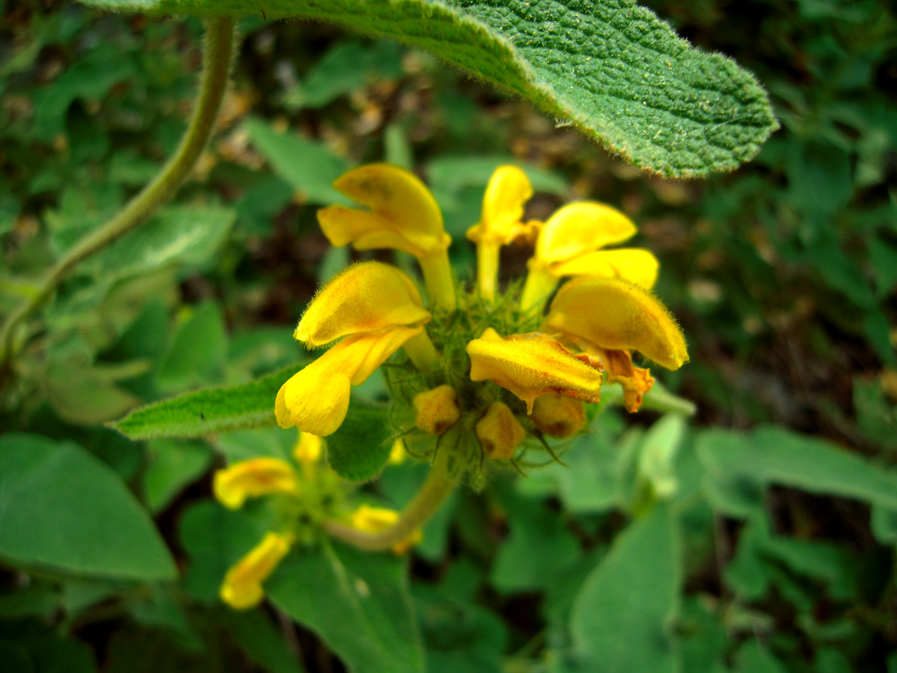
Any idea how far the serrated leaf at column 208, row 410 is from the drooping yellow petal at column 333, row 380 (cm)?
2.2 cm
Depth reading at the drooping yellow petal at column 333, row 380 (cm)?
9.8 cm
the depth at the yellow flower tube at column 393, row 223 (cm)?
12.7 cm
